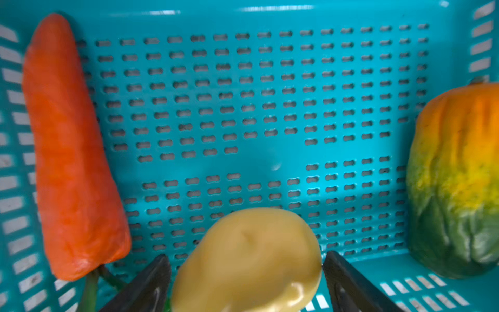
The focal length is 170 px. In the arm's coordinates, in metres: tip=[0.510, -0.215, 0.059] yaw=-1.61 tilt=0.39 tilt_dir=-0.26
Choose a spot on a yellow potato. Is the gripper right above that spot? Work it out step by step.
Yellow potato: pixel (252, 268)
Where the gripper would land: (244, 265)
Error right in the image ~ 0.004 m
Error up in the image ~ 0.004 m
Image right, in the arm's axes = (cos(yaw), sin(yaw)) = (cos(-1.61), sin(-1.61)) = (-0.039, -0.999)
Image up, in the arm's axes = (-sin(yaw), cos(yaw)) = (0.999, -0.039)
Move = error right * image right + error up * image up = 0.004 * (-0.039, -0.999) + 0.004 * (0.999, -0.039) = (0.004, -0.004) m
New position = tip + move = (0.510, -0.215) + (0.004, -0.004) = (0.514, -0.219) m
Length of the move = sqrt(0.004**2 + (-0.004)**2) = 0.006 m
Lined up (within 0.02 m)? 0.006 < 0.02, so yes
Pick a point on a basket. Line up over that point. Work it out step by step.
Basket: pixel (258, 103)
Where the gripper would land: (244, 265)
Error right in the image ~ 0.015 m
Error up in the image ~ 0.089 m
Image right, in the arm's axes = (cos(yaw), sin(yaw)) = (cos(-1.61), sin(-1.61)) = (-0.039, -0.999)
Image up, in the arm's axes = (-sin(yaw), cos(yaw)) = (0.999, -0.039)
Move = error right * image right + error up * image up = 0.015 * (-0.039, -0.999) + 0.089 * (0.999, -0.039) = (0.088, -0.018) m
New position = tip + move = (0.510, -0.215) + (0.088, -0.018) = (0.598, -0.233) m
Length of the move = sqrt(0.088**2 + (-0.018)**2) = 0.090 m
Already lined up (within 0.02 m)? 0.090 >= 0.02, so no
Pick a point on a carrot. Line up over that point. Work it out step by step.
Carrot: pixel (85, 231)
Where the gripper would land: (244, 265)
Error right in the image ~ -0.085 m
Error up in the image ~ 0.018 m
Image right, in the arm's axes = (cos(yaw), sin(yaw)) = (cos(-1.61), sin(-1.61)) = (-0.039, -0.999)
Image up, in the arm's axes = (-sin(yaw), cos(yaw)) = (0.999, -0.039)
Move = error right * image right + error up * image up = -0.085 * (-0.039, -0.999) + 0.018 * (0.999, -0.039) = (0.021, 0.084) m
New position = tip + move = (0.510, -0.215) + (0.021, 0.084) = (0.531, -0.131) m
Length of the move = sqrt(0.021**2 + 0.084**2) = 0.087 m
Already lined up (within 0.02 m)? 0.087 >= 0.02, so no
